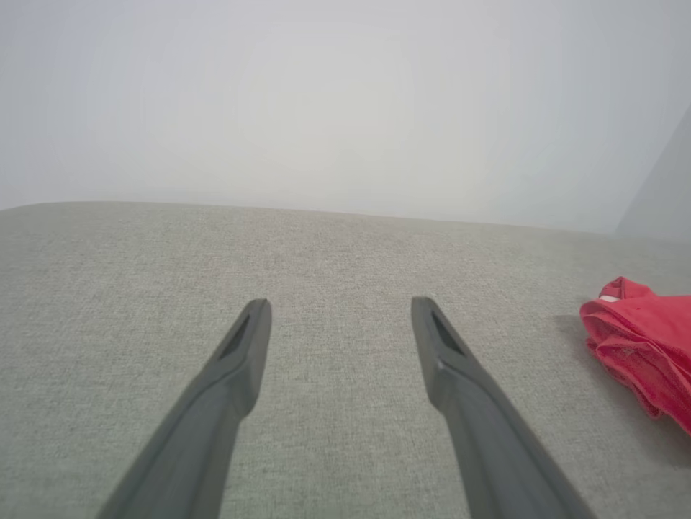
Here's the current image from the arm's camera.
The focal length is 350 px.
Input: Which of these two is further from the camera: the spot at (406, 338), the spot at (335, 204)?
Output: the spot at (335, 204)
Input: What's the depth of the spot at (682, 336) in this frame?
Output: 22.7 cm
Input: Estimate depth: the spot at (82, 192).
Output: 49.0 cm
